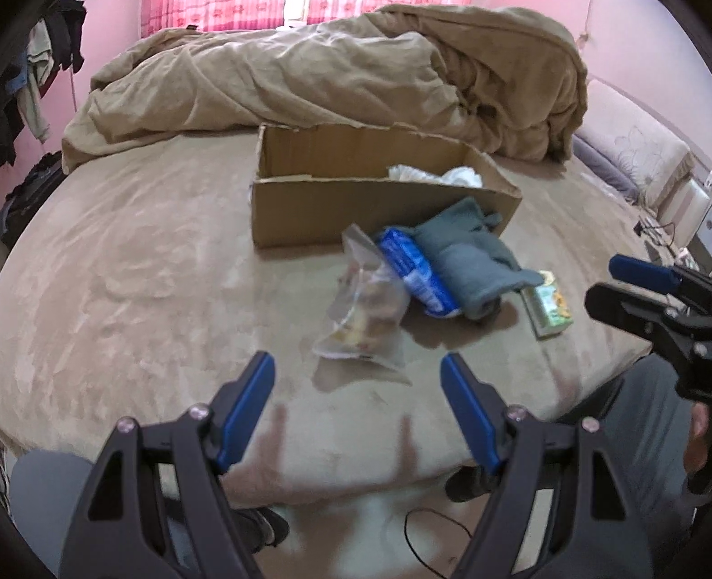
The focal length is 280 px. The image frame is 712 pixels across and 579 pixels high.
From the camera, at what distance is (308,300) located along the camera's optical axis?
204 mm

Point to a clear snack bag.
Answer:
(367, 311)

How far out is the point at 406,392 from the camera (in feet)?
0.585

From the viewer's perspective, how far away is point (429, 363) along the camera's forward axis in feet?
0.629

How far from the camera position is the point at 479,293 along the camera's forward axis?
0.540 feet

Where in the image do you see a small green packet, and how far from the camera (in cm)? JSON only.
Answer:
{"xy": [549, 307], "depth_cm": 21.4}

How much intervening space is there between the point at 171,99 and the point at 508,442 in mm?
591

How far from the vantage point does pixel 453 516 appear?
471 mm

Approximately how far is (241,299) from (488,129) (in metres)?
0.569

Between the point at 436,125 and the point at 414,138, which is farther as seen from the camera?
the point at 436,125

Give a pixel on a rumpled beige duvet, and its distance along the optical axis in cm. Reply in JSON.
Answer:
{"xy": [358, 72], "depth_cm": 35.0}

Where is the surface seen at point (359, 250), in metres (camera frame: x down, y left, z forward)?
(-0.025, -0.002, 0.176)

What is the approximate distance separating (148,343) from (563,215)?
604 millimetres

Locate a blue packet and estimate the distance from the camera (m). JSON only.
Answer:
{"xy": [414, 270], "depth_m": 0.179}

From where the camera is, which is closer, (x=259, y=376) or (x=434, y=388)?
(x=259, y=376)

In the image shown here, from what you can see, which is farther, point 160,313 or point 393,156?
point 393,156

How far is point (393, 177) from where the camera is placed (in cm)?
29.0

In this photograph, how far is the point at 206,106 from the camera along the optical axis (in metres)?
0.345

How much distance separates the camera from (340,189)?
7.47 inches

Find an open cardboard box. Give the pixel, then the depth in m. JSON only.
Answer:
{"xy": [312, 212], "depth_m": 0.203}

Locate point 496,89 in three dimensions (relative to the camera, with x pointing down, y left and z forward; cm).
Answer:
(-39.7, -28.0, 39.1)

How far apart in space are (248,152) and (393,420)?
1.264 ft
